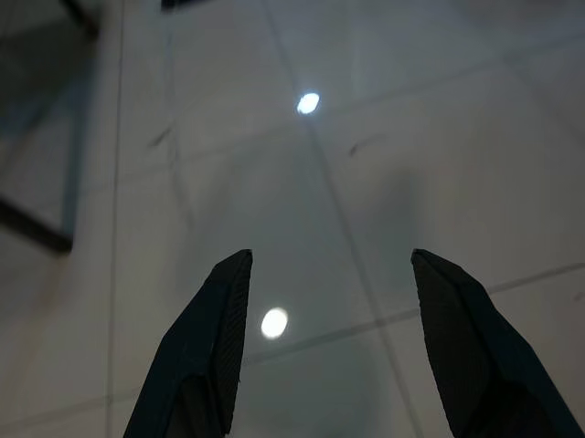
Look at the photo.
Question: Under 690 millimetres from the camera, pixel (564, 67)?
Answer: No

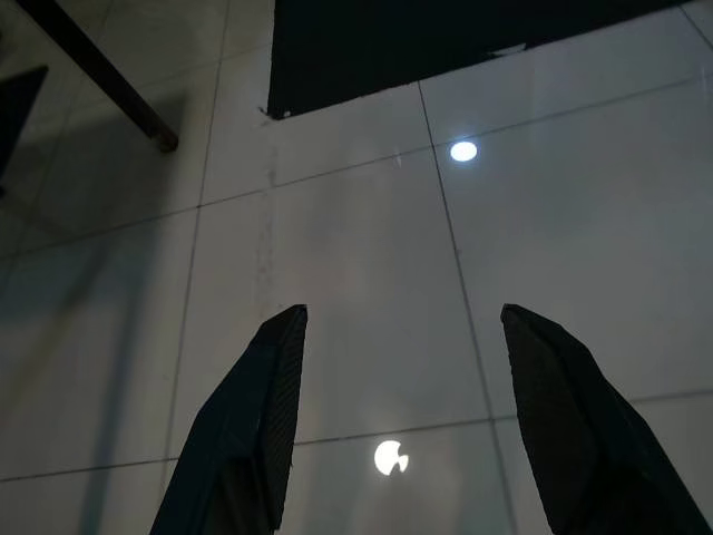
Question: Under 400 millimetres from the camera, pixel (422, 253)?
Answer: No

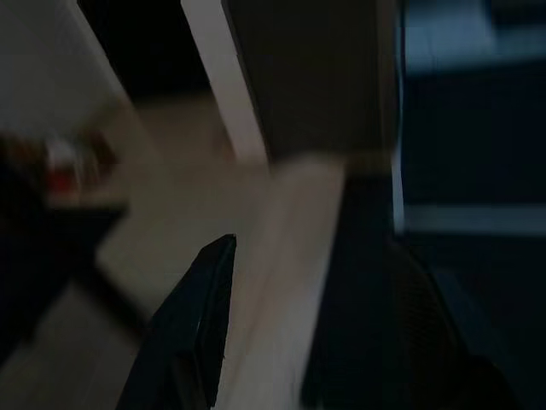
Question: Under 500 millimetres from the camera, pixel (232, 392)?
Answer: No

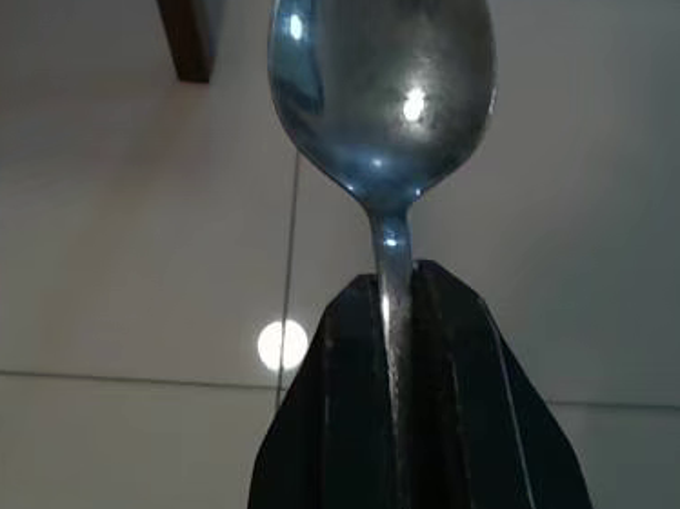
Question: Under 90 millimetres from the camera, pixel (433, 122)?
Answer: No

